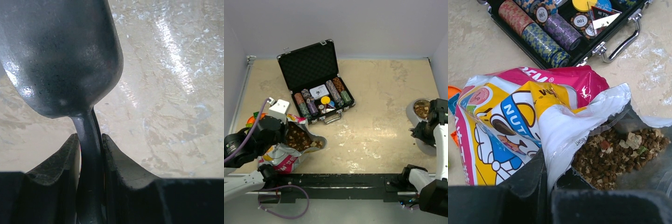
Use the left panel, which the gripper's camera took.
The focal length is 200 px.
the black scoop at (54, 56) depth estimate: 8.7 cm
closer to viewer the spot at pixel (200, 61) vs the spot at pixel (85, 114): the spot at pixel (85, 114)
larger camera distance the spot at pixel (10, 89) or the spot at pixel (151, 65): the spot at pixel (10, 89)
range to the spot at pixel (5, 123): 36.3 cm
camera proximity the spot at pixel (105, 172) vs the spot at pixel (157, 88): the spot at pixel (105, 172)
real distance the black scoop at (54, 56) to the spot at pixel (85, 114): 3.5 cm
